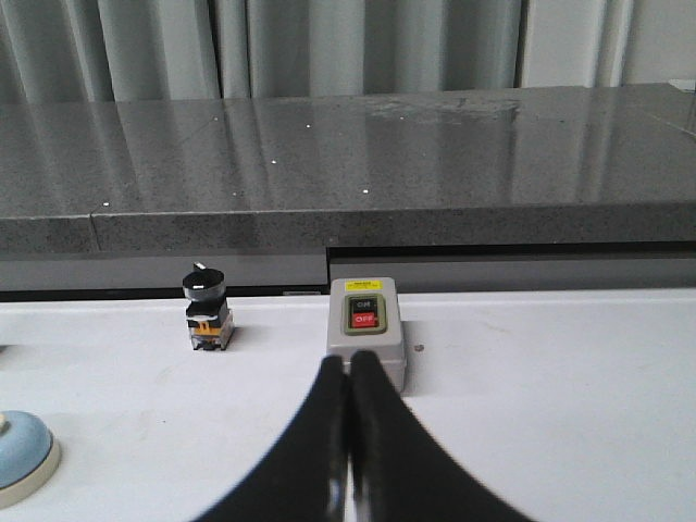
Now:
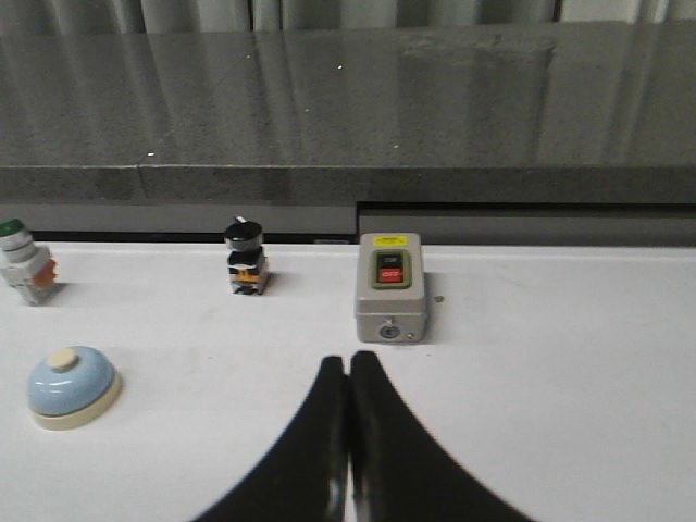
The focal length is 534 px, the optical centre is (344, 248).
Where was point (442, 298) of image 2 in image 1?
[422, 347]
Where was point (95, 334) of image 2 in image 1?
[30, 399]
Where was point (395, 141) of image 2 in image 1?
[364, 187]
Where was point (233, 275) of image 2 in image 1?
[192, 329]
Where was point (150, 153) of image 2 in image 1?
[105, 203]
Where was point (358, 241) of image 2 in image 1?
[329, 290]
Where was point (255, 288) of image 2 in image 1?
[217, 343]
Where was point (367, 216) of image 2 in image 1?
[338, 264]
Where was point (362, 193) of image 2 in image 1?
[332, 238]
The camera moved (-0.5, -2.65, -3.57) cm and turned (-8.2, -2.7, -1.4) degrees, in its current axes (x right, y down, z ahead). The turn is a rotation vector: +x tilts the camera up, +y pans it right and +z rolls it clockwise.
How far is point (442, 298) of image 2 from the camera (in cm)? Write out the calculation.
In image 1: (422, 347)
Lens distortion: small
Without the rotation = (422, 347) rotated by (8.2, 2.7, 1.4) degrees = (445, 272)
Shift in y = 272 - 298 = -26 px
Pixels from centre = 272 - 248 = 24 px
Depth = (focal length × move down - pixels from centre × move ahead) / shift = (534 × (-2.65) - 24 × (-3.57)) / (-26) = (-1415.1 - (-85.68)) / (-26) = -1329.42 / (-26) = 51.1 cm
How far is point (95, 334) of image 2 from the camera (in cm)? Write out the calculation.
In image 1: (30, 399)
Lens distortion: small
Without the rotation = (30, 399) rotated by (8.2, 2.7, 1.4) degrees = (69, 309)
Shift in x = 69 - 95 = -26 px
Pixels from centre = 69 - 344 = -275 px
Depth = (focal length × move right - pixels from centre × move ahead) / shift = (534 × (-0.5) - (-275) × (-3.57)) / (-26) = (-267 - 981.75) / (-26) = -1248.75 / (-26) = 48.0 cm
